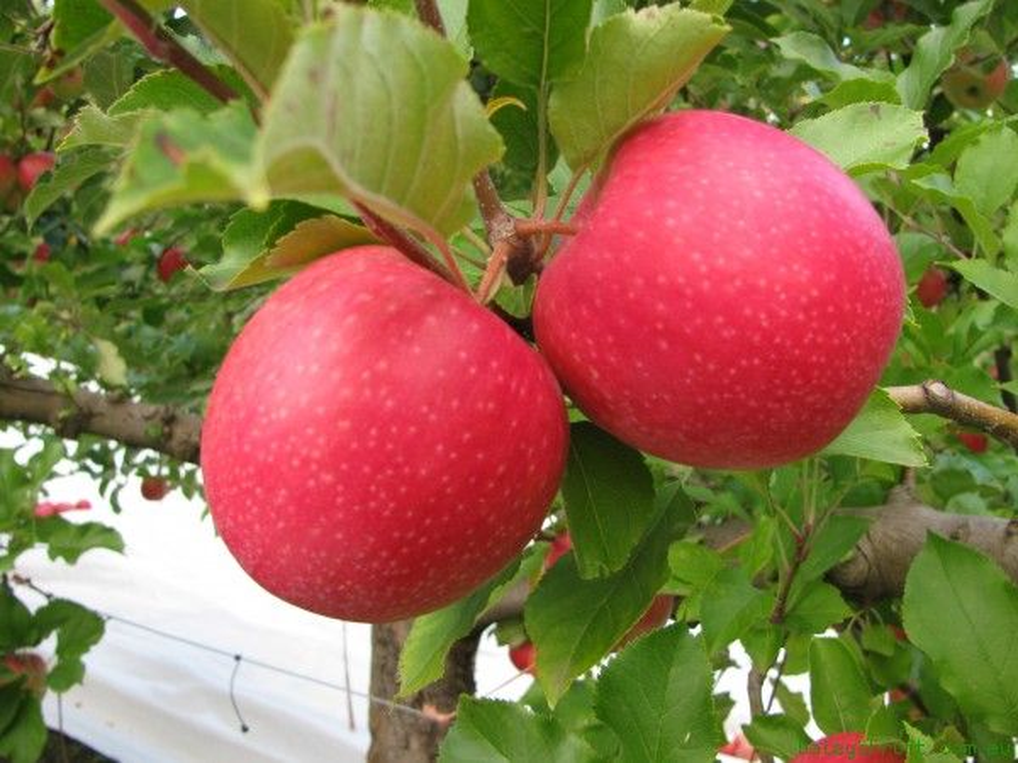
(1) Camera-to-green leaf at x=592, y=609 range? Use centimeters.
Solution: 41.3
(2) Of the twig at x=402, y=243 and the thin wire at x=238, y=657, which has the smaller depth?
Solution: twig
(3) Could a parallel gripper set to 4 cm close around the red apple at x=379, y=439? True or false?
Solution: false
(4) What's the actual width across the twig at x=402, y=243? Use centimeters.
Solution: 0.4
